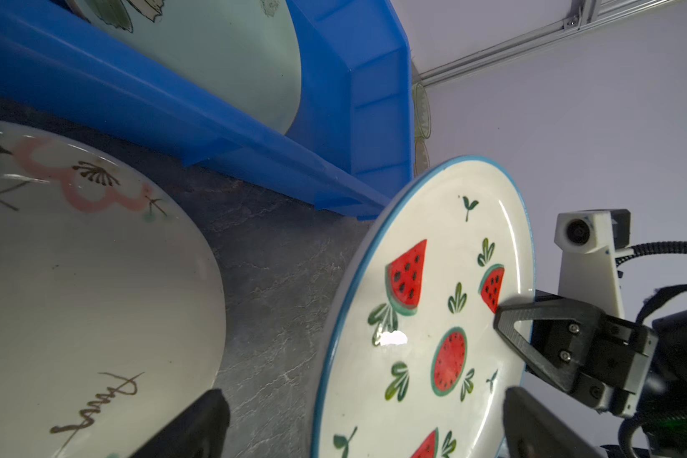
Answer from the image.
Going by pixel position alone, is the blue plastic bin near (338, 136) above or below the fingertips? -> above
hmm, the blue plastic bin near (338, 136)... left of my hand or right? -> left
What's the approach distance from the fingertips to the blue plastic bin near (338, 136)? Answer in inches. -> 14 in
